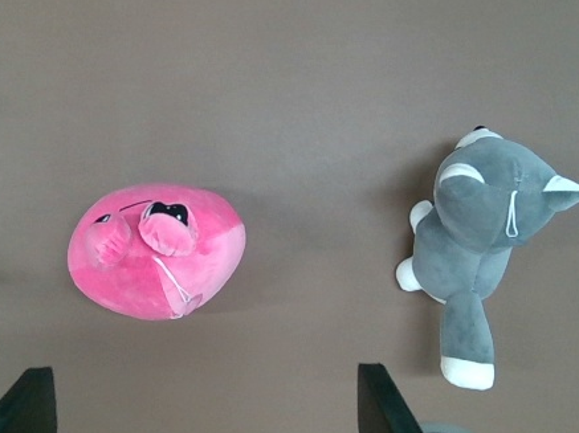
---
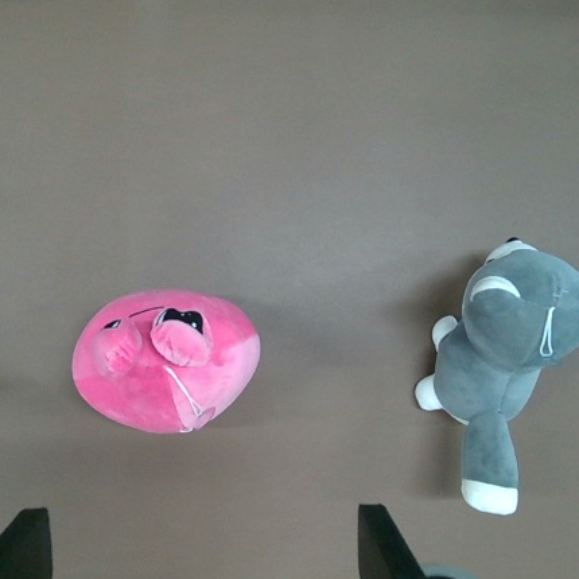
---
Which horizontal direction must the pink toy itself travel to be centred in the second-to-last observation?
right
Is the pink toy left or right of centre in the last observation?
left
